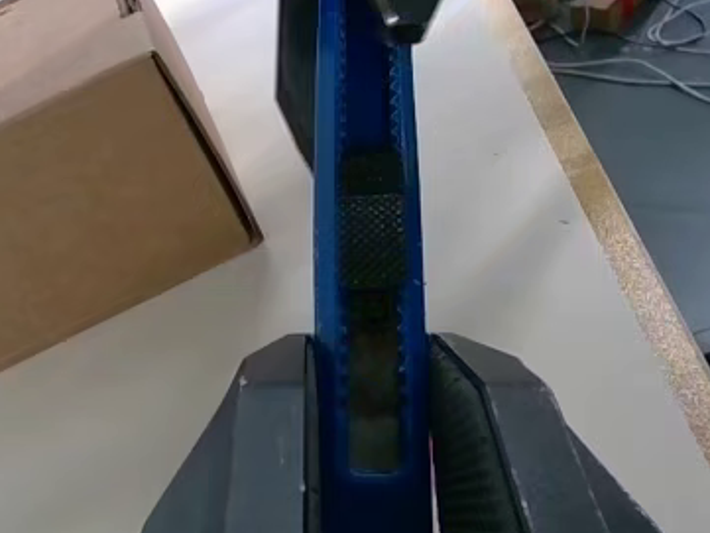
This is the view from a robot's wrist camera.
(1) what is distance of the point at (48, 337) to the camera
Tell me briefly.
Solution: Looking through the camera, the point at (48, 337) is about 20.6 centimetres away.
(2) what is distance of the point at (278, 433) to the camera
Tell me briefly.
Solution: Looking through the camera, the point at (278, 433) is about 7.0 centimetres away.
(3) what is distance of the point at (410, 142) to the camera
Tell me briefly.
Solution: Looking through the camera, the point at (410, 142) is about 11.3 centimetres away.
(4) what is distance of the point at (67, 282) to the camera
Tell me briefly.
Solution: Looking through the camera, the point at (67, 282) is about 19.8 centimetres away.
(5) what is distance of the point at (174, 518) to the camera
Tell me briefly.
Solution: Looking through the camera, the point at (174, 518) is about 6.4 centimetres away.
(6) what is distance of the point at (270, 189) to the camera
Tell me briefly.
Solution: Looking through the camera, the point at (270, 189) is about 23.6 centimetres away.
